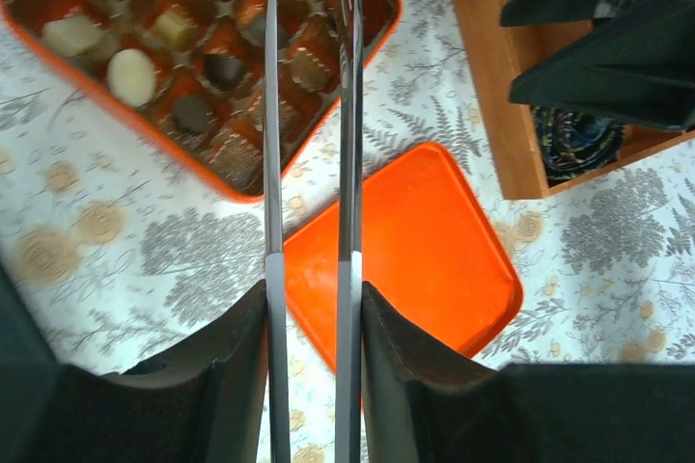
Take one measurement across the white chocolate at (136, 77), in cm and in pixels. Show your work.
Actual span: about 2.9 cm
Edge pixels: (107, 77), (155, 77)
Span in pixels = 155 - 107 = 48 px
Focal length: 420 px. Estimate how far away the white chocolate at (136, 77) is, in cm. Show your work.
Distance from the camera = focal length * actual span / span in pixels = 420 * 2.9 / 48 = 25.4 cm
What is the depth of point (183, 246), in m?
0.30
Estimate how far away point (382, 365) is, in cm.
8.8
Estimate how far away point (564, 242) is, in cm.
41.2
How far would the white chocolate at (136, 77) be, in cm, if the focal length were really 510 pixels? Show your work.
Distance from the camera = focal length * actual span / span in pixels = 510 * 2.9 / 48 = 30.8 cm
